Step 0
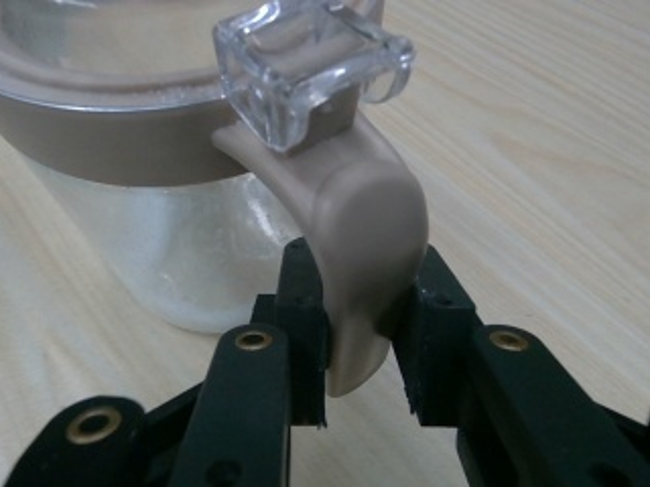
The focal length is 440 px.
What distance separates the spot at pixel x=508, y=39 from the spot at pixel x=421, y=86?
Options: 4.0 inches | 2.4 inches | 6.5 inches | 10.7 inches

2.4 inches

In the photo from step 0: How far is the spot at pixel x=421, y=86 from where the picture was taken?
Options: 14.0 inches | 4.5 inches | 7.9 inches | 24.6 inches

7.9 inches

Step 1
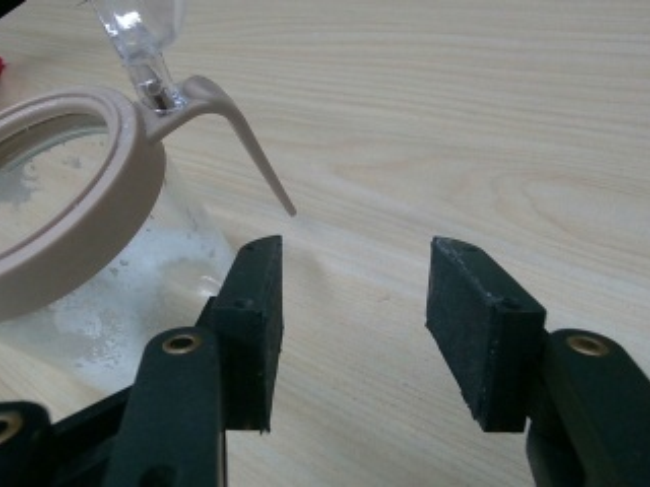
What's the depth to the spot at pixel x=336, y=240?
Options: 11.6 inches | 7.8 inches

7.8 inches

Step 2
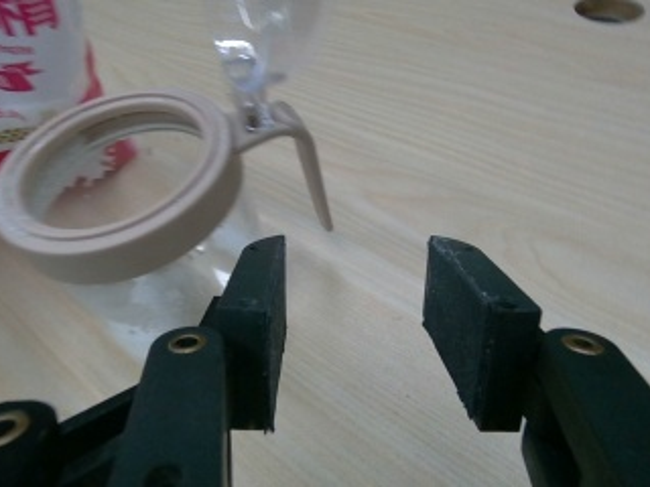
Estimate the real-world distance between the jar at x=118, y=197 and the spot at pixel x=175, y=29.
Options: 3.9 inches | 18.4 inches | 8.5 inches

8.5 inches

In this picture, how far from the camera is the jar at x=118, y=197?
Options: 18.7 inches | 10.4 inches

10.4 inches

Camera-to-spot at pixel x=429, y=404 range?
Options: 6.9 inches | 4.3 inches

6.9 inches

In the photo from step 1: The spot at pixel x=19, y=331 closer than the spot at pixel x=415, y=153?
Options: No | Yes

Yes

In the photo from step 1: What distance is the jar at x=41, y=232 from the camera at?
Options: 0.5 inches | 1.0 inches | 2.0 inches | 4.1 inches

4.1 inches

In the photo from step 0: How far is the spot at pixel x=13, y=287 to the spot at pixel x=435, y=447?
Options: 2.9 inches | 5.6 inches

5.6 inches

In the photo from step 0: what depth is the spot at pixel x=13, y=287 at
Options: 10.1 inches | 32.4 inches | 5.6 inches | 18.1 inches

5.6 inches

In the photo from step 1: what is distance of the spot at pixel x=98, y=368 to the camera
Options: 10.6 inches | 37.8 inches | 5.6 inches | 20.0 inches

5.6 inches

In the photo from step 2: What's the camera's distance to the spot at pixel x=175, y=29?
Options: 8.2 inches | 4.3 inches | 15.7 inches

15.7 inches

